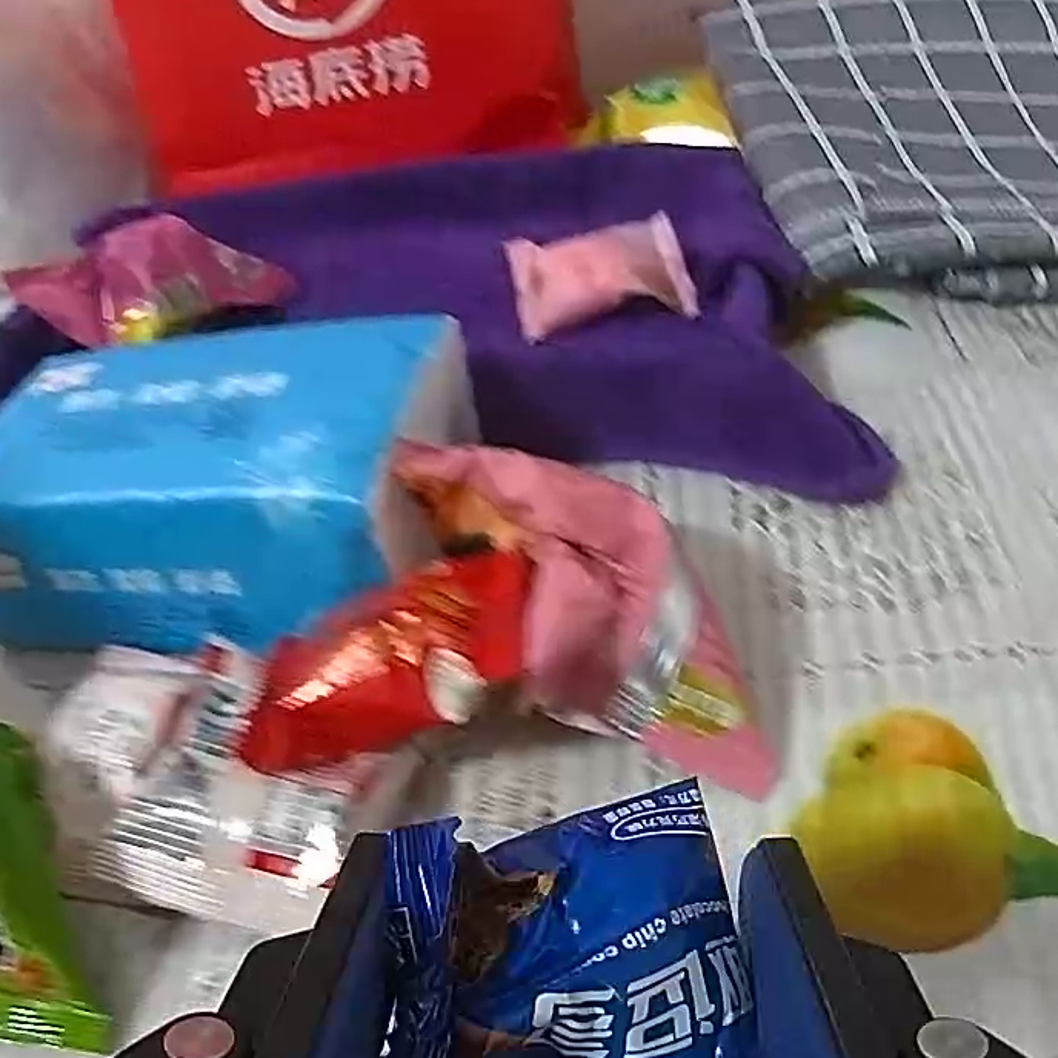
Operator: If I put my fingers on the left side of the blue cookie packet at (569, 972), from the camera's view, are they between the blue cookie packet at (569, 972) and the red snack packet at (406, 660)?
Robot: yes
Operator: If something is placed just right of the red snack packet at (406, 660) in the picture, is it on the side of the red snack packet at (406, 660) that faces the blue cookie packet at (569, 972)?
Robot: yes
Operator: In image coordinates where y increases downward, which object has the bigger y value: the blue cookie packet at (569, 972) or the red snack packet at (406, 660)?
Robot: the blue cookie packet
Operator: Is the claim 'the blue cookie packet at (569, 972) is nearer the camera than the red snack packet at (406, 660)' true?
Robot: yes
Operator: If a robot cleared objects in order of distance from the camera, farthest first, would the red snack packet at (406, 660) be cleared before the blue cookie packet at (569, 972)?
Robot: yes
